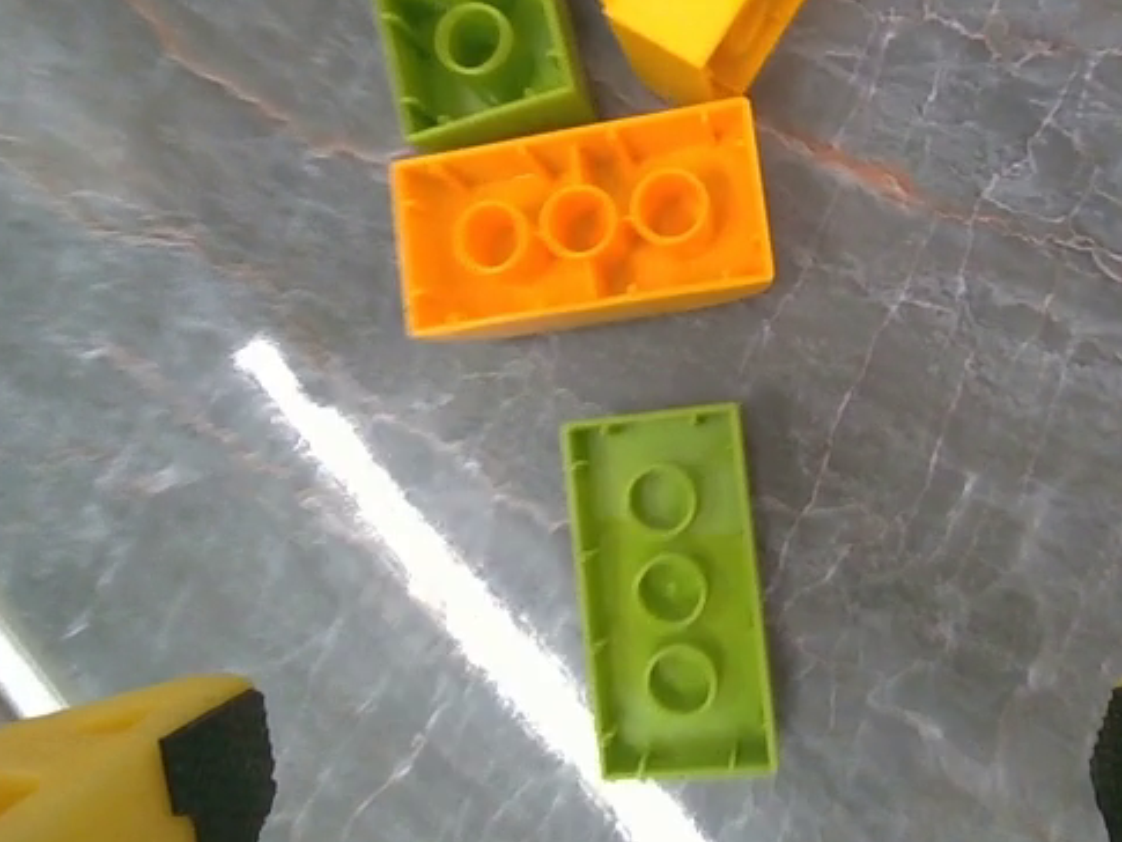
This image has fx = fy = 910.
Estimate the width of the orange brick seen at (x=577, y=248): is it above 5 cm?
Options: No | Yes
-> No
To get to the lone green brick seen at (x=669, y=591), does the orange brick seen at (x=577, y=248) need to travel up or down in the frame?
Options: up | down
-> down
